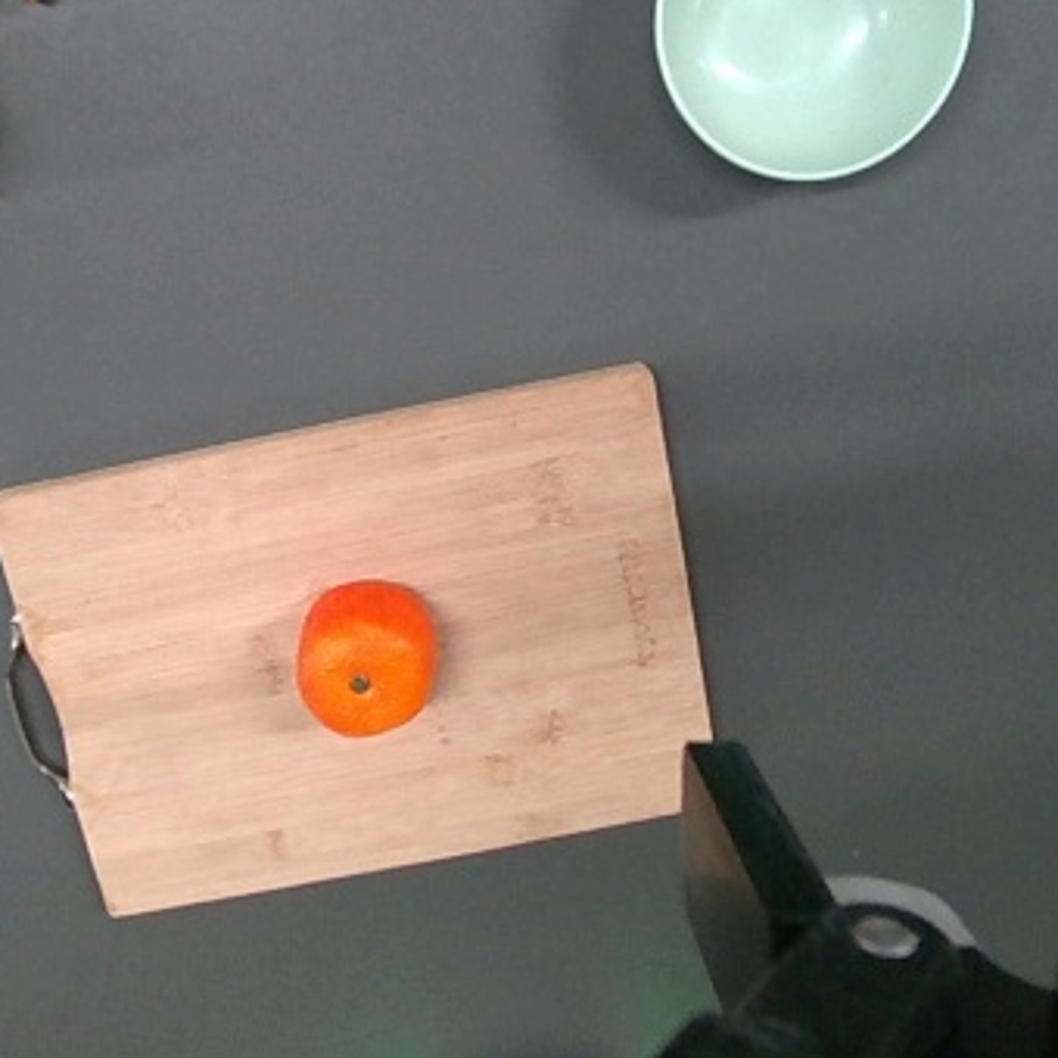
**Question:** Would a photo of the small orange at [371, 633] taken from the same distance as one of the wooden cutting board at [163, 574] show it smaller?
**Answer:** yes

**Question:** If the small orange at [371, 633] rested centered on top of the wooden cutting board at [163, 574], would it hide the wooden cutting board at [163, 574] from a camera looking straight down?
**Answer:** no

